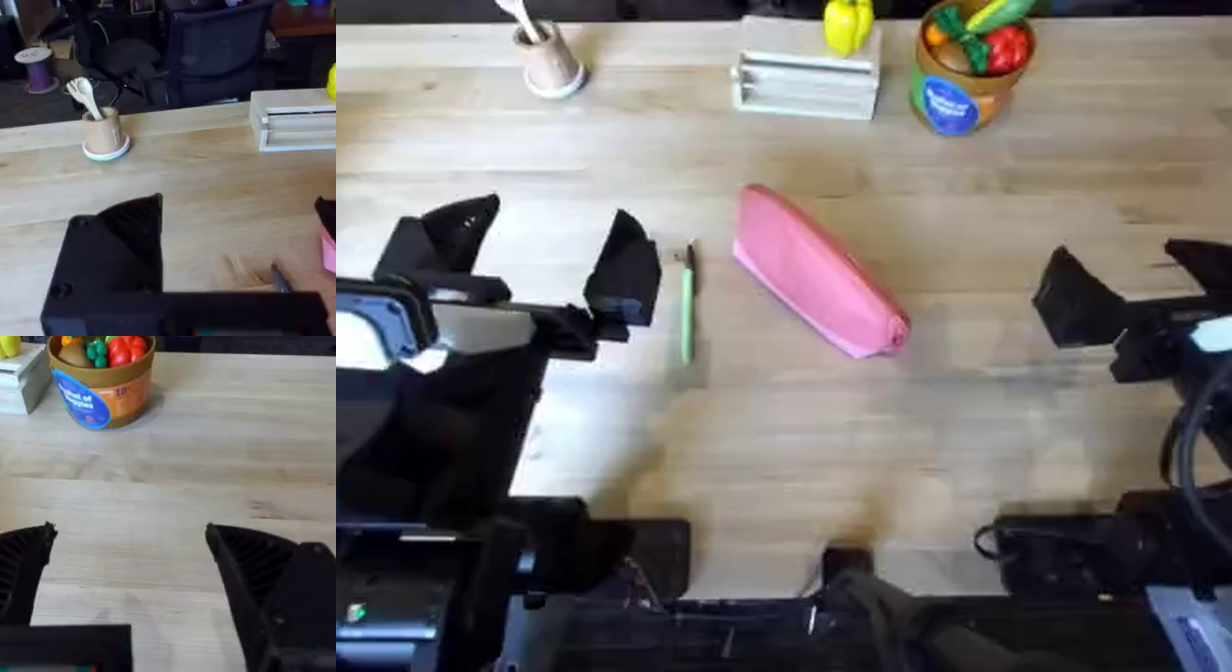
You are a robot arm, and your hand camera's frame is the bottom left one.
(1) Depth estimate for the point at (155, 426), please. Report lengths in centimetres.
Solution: 48.1 centimetres
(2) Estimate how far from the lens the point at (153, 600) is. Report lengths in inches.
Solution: 13.0 inches
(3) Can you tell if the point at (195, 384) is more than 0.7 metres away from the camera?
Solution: No
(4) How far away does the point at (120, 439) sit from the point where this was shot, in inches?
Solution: 18.0 inches
